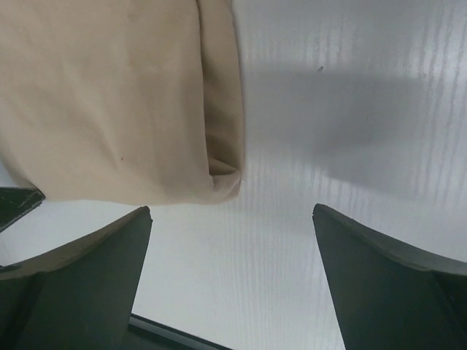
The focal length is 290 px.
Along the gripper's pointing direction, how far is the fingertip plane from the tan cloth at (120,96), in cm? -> I'd say 7.5 cm.
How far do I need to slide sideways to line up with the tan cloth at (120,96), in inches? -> Looks like 2.8 in to the left.
